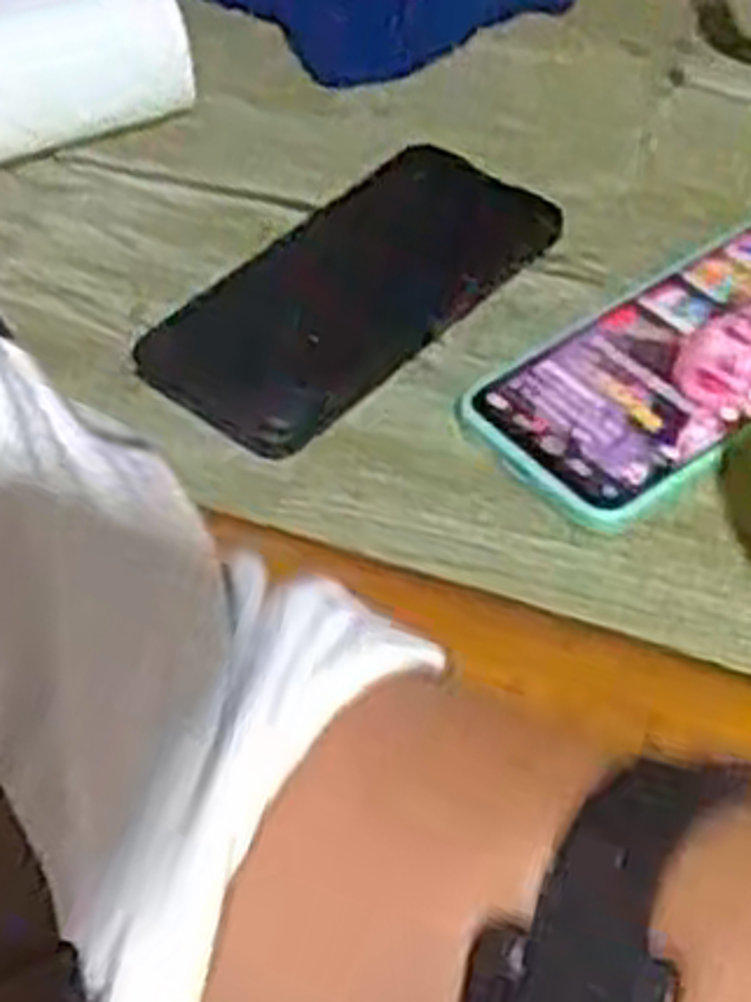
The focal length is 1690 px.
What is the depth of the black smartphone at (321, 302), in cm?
61.6
